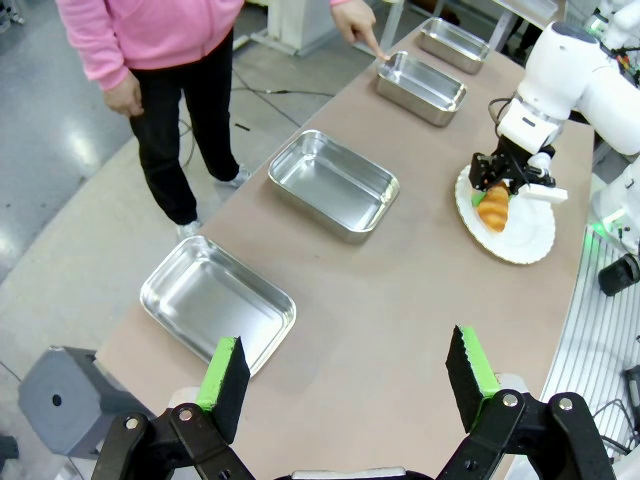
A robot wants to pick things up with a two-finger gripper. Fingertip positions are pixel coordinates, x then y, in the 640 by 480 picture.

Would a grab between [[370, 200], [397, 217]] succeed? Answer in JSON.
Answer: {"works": true}

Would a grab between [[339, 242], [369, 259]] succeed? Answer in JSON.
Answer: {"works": false, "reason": "finger_hits_object"}

